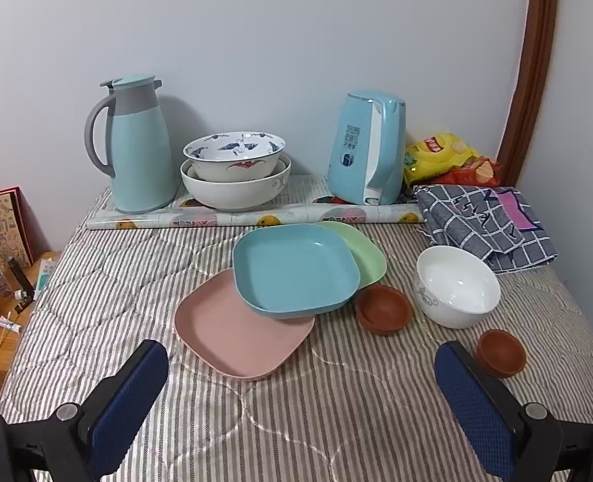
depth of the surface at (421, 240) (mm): 522
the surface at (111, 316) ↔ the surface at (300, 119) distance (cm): 50.2
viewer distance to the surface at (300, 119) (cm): 62.4
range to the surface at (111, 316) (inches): 14.1
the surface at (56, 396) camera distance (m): 0.256
